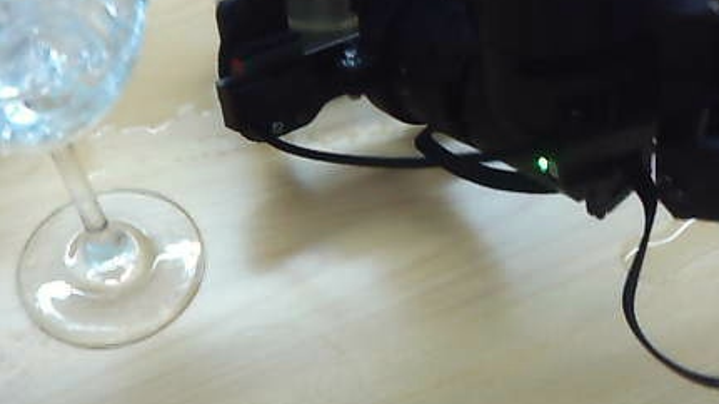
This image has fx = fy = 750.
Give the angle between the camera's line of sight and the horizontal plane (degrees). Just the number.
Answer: 55
